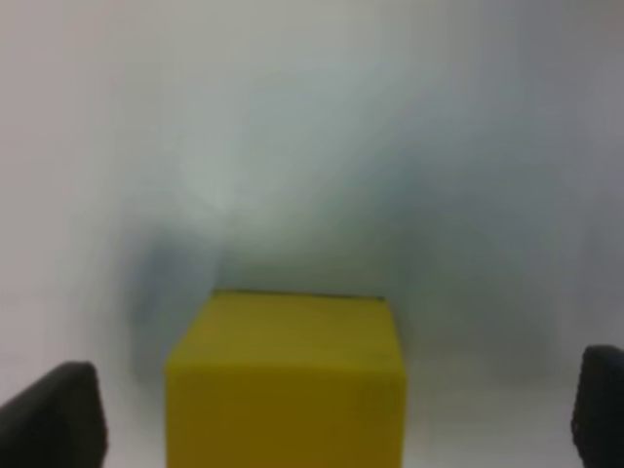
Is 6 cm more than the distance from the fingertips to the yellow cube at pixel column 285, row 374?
yes
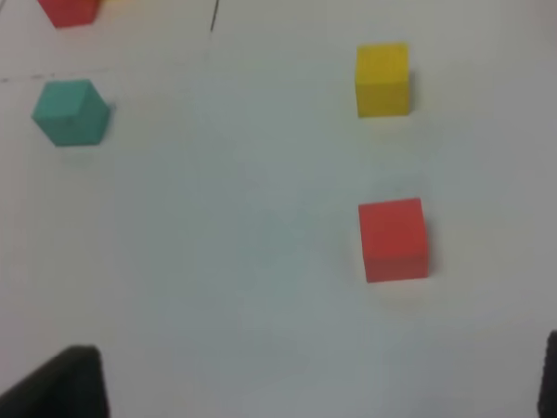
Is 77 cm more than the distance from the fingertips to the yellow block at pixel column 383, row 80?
yes
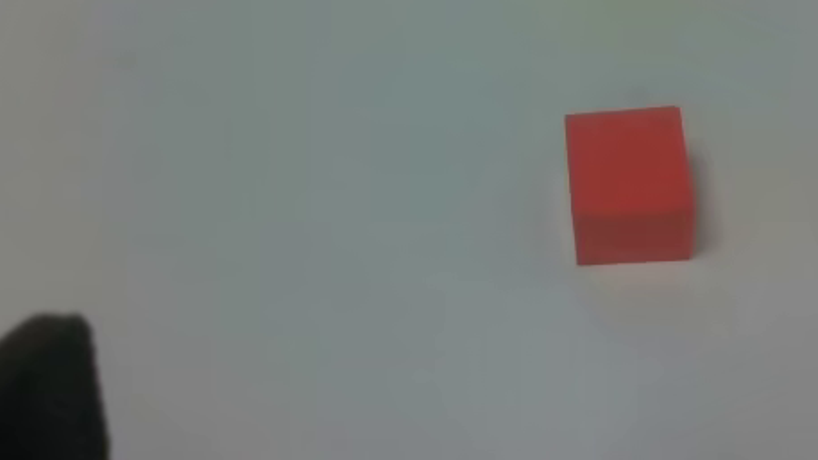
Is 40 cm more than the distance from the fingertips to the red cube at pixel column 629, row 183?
yes
